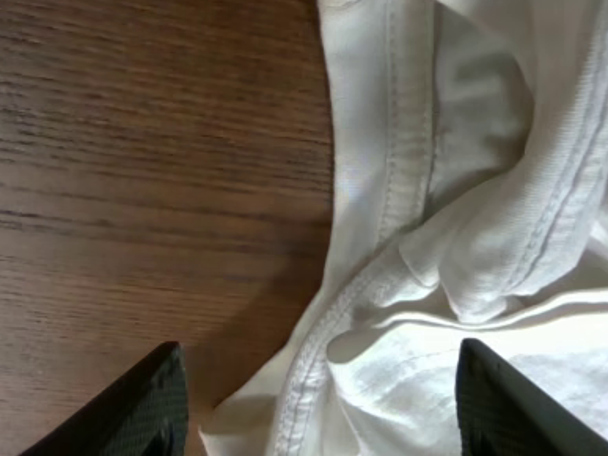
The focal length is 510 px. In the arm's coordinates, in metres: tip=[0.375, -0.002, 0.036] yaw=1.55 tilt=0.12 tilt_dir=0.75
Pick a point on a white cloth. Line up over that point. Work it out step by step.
White cloth: pixel (580, 84)
Spot straight below the gripper: (309, 225)
Gap right in the image ≈ 0.043 m
Gap up in the image ≈ 0.050 m
Image right, in the arm's axes = (cos(yaw), sin(yaw)) = (cos(1.55), sin(1.55)) = (0.021, 1.000)
Image up, in the arm's axes = (-sin(yaw), cos(yaw)) = (-1.000, 0.021)
Move = gap right × image right + gap up × image up = 0.043 × (0.021, 1.000) + 0.050 × (-1.000, 0.021) = (-0.049, 0.044) m
New position = tip + move = (0.375, -0.002) + (-0.049, 0.044) = (0.326, 0.042) m
Length of the move = √((-0.049)² + 0.044²) = 0.066 m
Lined up before the move (within 0.02 m)? 0.066 ≥ 0.02, so no
